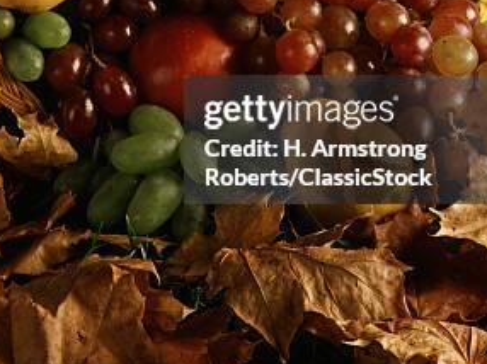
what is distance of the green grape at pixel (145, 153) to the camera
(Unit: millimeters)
I'd say 948 millimeters.

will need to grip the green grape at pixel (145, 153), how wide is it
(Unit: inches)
Something like 0.8 inches.

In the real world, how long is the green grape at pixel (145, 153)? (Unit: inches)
Probably 1.5 inches.

